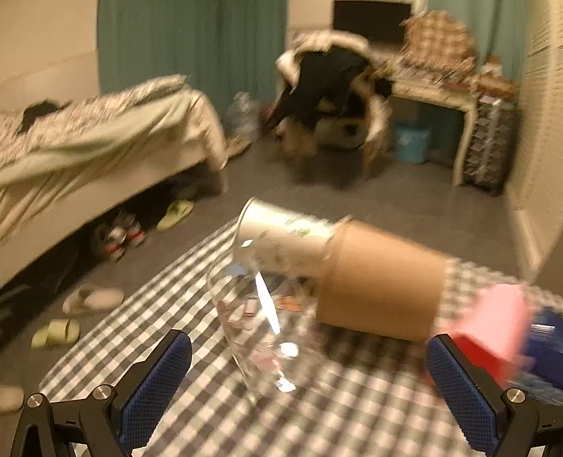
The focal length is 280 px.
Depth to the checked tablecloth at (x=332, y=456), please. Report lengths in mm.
132 millimetres from the camera.
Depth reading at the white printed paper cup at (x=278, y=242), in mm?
Around 250 millimetres.
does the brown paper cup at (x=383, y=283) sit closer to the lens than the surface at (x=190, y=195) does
yes
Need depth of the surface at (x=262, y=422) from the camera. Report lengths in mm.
Looks like 157 millimetres.
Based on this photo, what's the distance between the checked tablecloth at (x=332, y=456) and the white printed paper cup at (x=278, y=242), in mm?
Roughly 178 millimetres in a straight line.
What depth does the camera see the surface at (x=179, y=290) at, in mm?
Depth: 270 millimetres.
